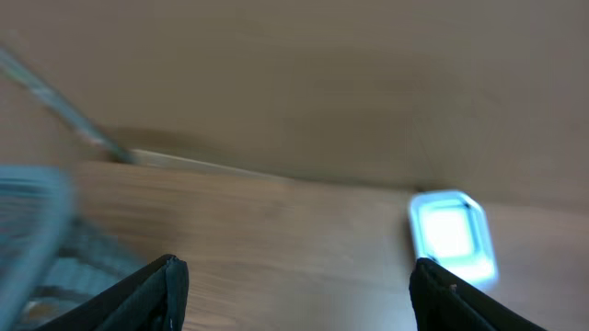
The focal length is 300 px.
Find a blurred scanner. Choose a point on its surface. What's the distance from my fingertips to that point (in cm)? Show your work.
Where the fingertips would meet: at (292, 271), depth ≈ 9.5 cm
Blurred scanner: at (452, 233), depth ≈ 40.7 cm
Forward = object depth - fingertip depth = 40.7 - 9.5 = 31.2 cm
Right of the fingertips ≈ 21.6 cm
Down from the fingertips ≈ 5.9 cm
Distance = √(forward² + right² + down²) = √(31.2² + 21.6² + 5.9²) = 38.4 cm
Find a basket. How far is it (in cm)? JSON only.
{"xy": [38, 229], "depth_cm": 26.2}
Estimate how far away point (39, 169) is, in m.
0.300
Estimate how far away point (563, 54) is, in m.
0.276
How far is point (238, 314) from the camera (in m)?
0.465
